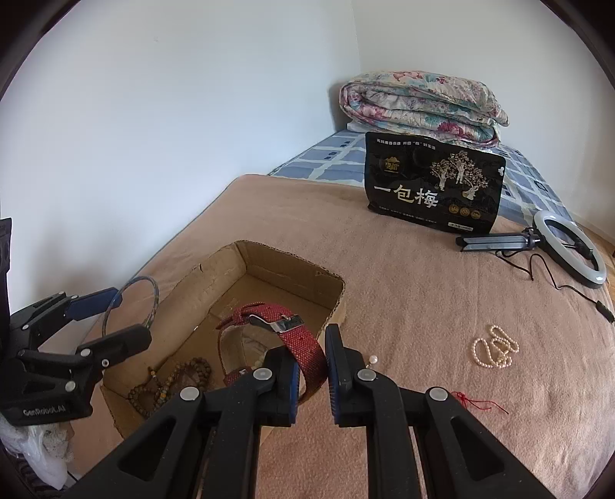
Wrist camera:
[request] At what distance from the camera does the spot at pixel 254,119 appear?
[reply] The camera is 55.8 cm from the spot at pixel 254,119.
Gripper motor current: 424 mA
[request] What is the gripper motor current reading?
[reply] The gripper motor current is 424 mA.
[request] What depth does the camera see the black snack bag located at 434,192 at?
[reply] The black snack bag located at 434,192 sits about 33.2 cm away.
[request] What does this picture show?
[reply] Black robot grippers reach over a bed holding a cardboard box, a red strap, beads, a black packet, a white ring-shaped device and a folded quilt.
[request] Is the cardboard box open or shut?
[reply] The cardboard box is open.
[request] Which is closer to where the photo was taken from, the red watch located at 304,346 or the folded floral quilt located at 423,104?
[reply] It looks like the red watch is nearer.
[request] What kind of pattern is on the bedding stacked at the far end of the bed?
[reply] It has a colourful floral pattern.
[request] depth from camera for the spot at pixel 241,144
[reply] It's 55.4 cm away.
